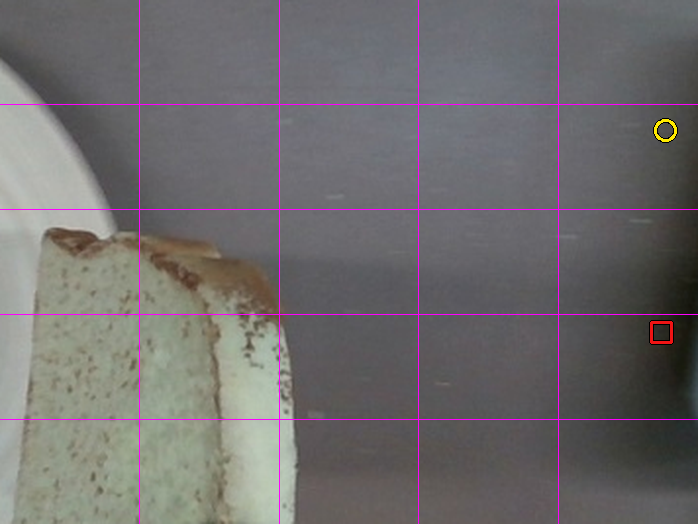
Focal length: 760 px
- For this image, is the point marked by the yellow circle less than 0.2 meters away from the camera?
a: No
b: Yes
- a
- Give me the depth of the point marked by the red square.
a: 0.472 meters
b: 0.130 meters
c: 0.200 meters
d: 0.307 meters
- a
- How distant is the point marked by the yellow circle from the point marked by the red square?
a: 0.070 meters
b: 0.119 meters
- b
